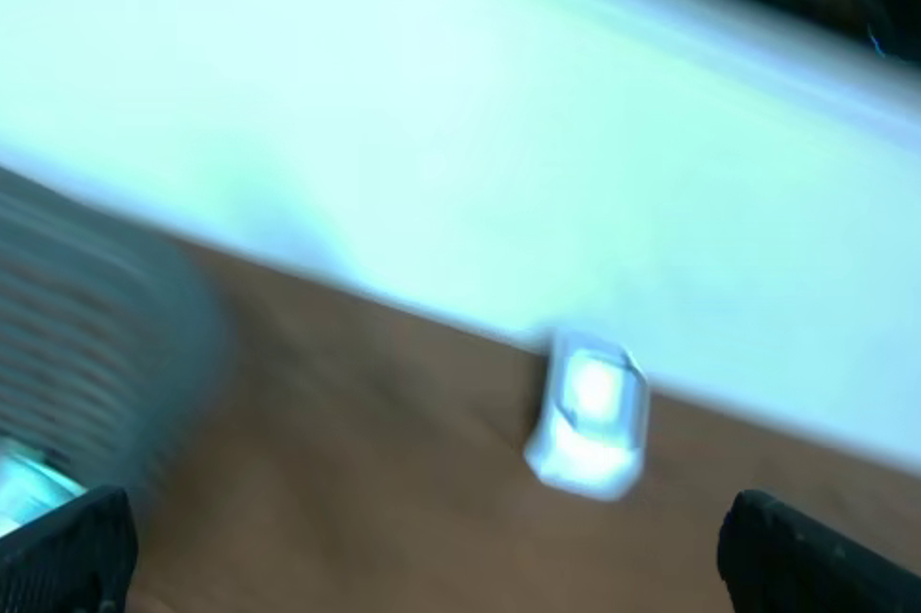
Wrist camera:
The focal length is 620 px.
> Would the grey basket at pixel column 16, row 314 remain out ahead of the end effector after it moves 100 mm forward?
Yes
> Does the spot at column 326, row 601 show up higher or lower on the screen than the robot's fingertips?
Lower
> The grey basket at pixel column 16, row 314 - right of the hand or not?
No
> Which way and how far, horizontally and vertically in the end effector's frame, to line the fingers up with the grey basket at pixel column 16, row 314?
Left by 220 mm; down by 78 mm
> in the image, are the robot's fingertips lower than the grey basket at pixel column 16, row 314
Yes
